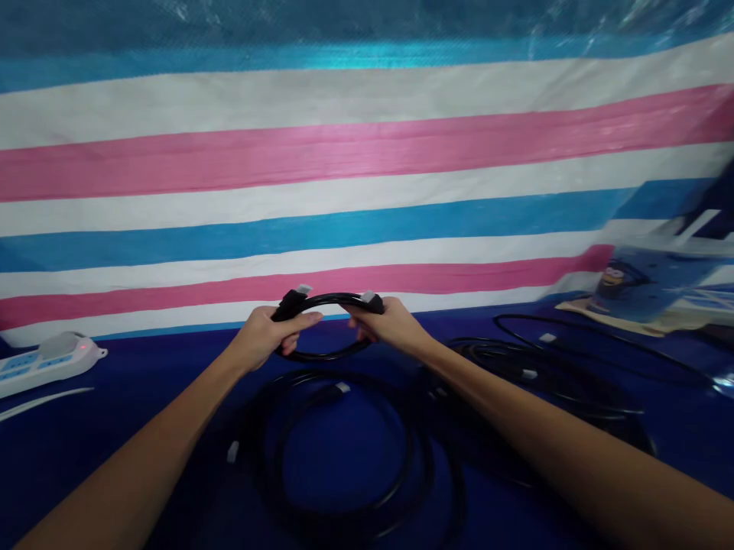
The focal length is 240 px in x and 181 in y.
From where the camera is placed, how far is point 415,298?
47.8 cm

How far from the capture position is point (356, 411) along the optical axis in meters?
0.254

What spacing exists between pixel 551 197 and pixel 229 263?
49.0cm

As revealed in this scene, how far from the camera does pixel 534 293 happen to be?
54.2 centimetres

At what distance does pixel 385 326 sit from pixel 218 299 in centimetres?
30.2

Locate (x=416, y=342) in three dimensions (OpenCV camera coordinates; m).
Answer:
(0.048, 0.092, 0.275)

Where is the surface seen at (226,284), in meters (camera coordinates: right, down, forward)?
(-0.240, 0.022, 0.370)

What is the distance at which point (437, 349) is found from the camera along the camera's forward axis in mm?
276

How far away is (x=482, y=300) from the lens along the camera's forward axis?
1.675ft

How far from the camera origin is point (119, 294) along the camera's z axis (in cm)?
31.9

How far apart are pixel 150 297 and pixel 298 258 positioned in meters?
0.281

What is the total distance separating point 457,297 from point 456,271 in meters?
0.067

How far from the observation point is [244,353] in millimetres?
211

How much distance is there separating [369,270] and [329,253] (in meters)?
0.082

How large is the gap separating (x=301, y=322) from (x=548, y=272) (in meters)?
0.467

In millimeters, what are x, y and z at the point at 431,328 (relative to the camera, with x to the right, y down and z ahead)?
(122, 144, 545)

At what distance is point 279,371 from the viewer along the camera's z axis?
265 mm

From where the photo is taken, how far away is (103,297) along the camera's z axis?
12.29 inches
